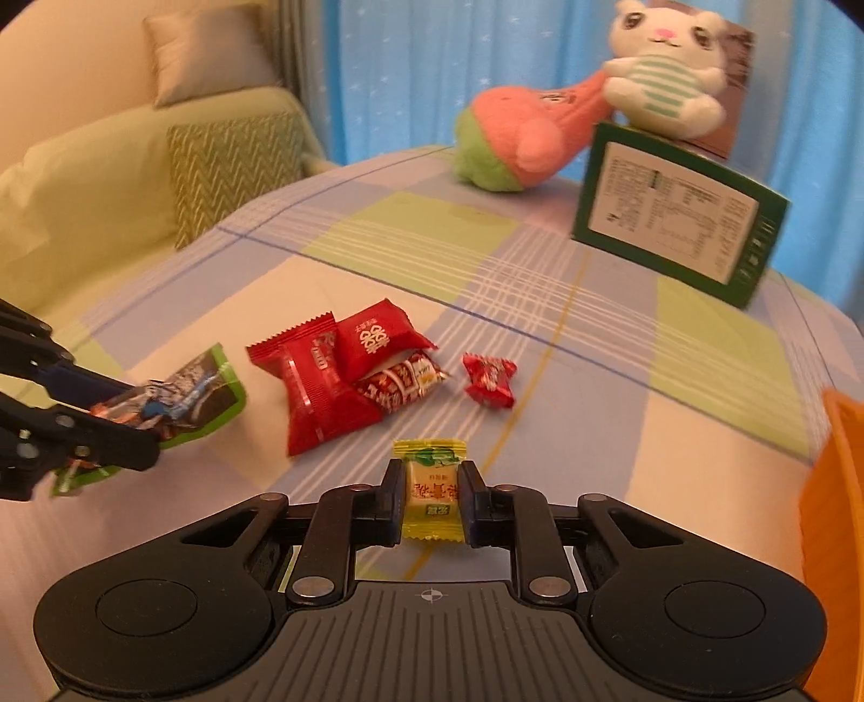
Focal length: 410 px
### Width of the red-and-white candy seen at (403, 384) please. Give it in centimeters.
2.1 cm

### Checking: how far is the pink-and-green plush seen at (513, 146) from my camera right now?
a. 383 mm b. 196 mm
a

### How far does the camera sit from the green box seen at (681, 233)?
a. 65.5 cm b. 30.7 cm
b

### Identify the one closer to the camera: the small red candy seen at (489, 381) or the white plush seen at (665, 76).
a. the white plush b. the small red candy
b

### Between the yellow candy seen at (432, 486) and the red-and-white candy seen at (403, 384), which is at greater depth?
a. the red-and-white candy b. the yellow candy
a

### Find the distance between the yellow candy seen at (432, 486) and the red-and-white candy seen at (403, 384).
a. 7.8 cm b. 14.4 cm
a

